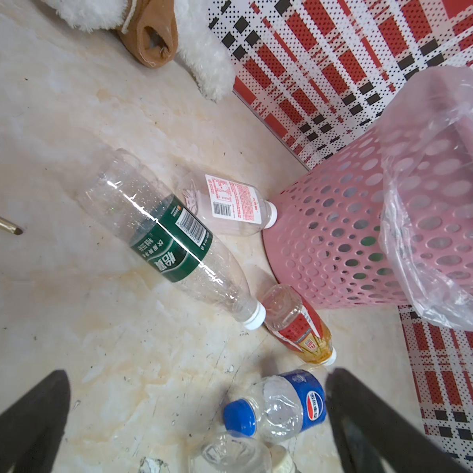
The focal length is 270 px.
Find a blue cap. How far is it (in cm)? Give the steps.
Pixel: (239, 418)
Edge pixels: (224, 421), (254, 416)
Size in pixels = √((254 - 224)² + (421 - 416)²) = 30 px
True size ≈ 3.1 cm
Distance = focal length · true size / size in pixels = 270 · 3.1 / 30 = 27.9 cm
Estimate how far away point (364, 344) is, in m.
0.530
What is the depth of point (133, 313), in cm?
25.0
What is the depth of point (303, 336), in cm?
32.3
